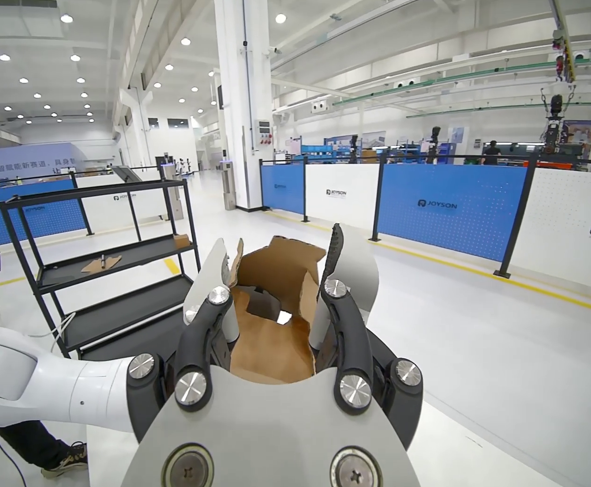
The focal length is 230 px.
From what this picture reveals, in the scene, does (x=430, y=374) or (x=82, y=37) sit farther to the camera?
(x=82, y=37)

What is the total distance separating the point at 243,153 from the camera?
4.18 metres

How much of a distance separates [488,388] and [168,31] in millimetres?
6766

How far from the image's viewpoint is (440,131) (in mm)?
4903

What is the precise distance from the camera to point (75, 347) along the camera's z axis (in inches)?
39.29

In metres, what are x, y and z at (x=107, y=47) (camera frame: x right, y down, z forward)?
(-4.201, -4.401, 4.431)

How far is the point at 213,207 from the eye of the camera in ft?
16.04

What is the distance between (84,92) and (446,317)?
8505 mm

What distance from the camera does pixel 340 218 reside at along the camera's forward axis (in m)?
3.72

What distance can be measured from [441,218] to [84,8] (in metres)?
6.62

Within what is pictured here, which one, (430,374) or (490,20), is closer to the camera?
(430,374)

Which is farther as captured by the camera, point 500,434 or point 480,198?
point 480,198

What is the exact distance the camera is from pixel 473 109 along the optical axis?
14.492ft

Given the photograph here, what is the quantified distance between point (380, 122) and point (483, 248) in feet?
14.06

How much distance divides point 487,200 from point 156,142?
614.3 cm

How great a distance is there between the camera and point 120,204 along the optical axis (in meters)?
3.54

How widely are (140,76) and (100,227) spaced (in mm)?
4411

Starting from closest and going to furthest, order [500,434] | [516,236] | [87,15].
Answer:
[500,434] < [516,236] < [87,15]

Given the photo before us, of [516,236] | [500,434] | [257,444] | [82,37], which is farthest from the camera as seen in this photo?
[82,37]

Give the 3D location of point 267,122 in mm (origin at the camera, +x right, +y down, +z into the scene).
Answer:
(-574, -2215, 4090)

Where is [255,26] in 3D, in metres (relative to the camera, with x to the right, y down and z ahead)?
(-0.642, -3.458, 3.373)

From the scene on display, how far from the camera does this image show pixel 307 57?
540.7cm

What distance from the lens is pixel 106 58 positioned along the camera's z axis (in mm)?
4795
